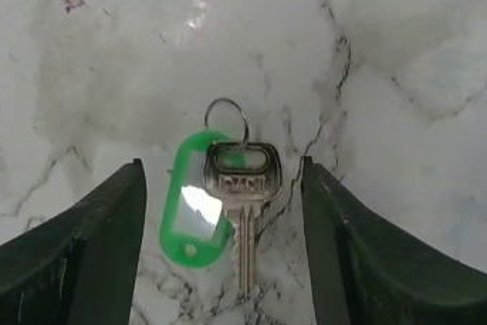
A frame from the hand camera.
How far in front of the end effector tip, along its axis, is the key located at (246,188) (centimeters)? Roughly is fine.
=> 1
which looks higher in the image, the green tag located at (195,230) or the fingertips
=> The fingertips.
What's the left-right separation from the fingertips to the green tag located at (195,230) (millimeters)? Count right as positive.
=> -11
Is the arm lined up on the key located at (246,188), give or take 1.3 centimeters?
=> No.
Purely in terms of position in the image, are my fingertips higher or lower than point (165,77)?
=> Lower.
